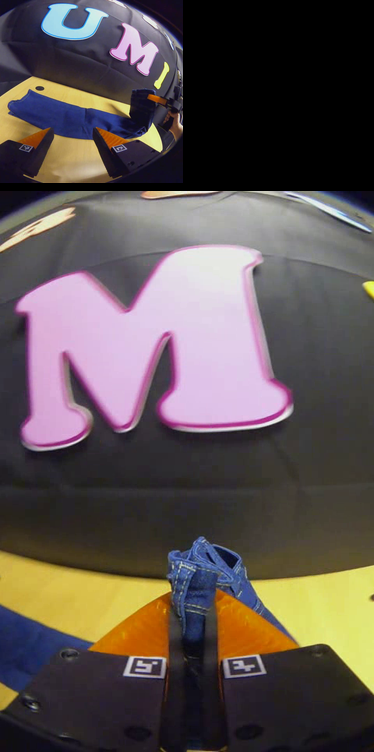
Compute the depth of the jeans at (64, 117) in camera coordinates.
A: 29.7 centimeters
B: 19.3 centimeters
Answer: A: 29.7 centimeters
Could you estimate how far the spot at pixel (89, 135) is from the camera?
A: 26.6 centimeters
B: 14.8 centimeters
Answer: A: 26.6 centimeters
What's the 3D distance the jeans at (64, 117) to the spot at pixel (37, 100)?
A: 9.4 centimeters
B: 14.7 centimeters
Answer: B: 14.7 centimeters
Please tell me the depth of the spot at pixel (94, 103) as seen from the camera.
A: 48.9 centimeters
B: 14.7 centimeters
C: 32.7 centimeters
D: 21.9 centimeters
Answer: A: 48.9 centimeters
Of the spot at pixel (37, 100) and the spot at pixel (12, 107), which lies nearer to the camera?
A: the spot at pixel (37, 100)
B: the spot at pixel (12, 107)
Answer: B: the spot at pixel (12, 107)
